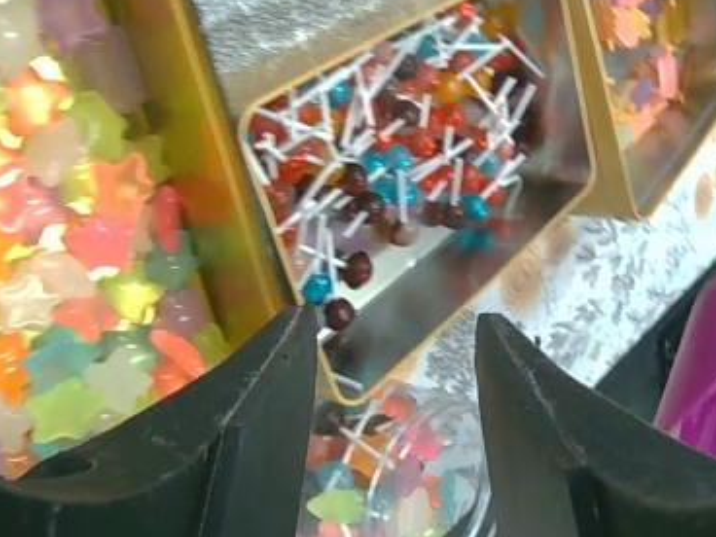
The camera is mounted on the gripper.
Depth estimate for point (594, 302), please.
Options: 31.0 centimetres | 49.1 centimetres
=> 49.1 centimetres
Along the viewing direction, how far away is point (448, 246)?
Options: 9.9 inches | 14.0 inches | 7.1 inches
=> 14.0 inches
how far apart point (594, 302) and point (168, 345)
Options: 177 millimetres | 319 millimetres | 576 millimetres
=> 319 millimetres
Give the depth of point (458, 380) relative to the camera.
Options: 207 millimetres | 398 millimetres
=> 398 millimetres
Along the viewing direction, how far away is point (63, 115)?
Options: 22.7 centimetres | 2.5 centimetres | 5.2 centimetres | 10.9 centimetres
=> 22.7 centimetres
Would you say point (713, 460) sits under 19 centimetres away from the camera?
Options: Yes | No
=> Yes
